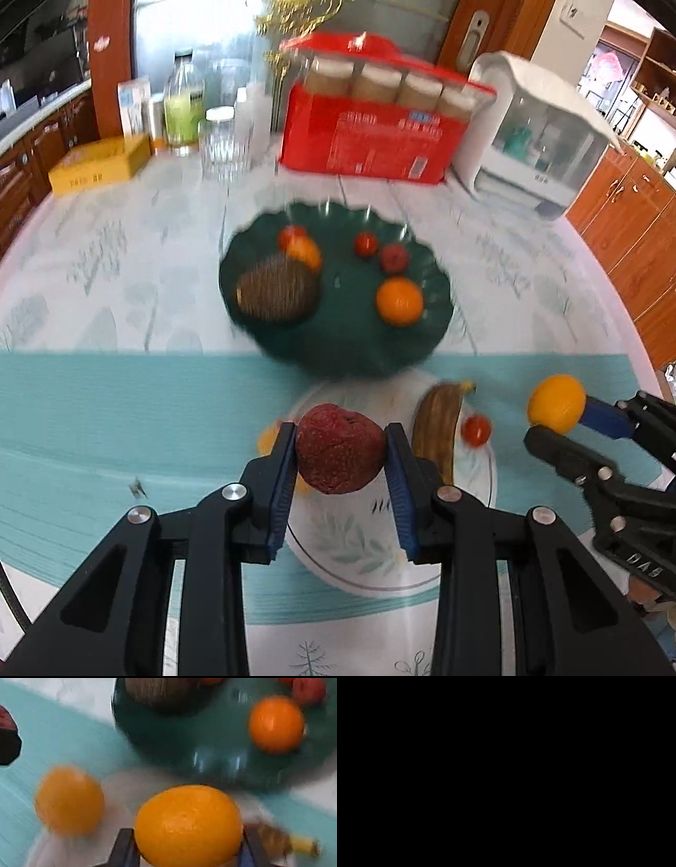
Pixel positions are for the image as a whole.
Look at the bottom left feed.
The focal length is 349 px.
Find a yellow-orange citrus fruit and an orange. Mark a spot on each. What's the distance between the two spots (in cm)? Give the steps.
Yellow-orange citrus fruit: pixel (190, 828), depth ≈ 10.4 cm
Orange: pixel (70, 800), depth ≈ 22.9 cm
Offset in the image plane ≈ 8.2 cm
Depth offset = 22.9 − 10.4 = 12.5 cm
Straight-line distance = √(offset in the image plane² + depth offset²) = √(8.2² + 12.5²) = 14.9 cm
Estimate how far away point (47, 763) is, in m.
0.313
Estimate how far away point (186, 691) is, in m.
0.309
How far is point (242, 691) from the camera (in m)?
0.341
